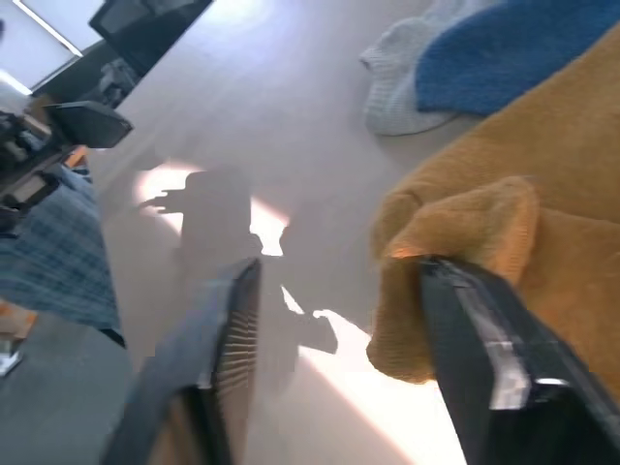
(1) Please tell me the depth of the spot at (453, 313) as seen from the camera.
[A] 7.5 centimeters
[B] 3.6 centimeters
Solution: A
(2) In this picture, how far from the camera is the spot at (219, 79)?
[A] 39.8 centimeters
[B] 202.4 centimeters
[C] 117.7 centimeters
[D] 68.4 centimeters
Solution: A
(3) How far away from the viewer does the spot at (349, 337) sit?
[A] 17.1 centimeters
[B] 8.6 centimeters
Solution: A
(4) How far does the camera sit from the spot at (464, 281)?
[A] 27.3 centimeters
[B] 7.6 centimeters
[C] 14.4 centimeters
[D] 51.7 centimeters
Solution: B
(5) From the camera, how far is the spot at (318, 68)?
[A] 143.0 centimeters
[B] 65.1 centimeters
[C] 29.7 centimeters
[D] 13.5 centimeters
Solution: C
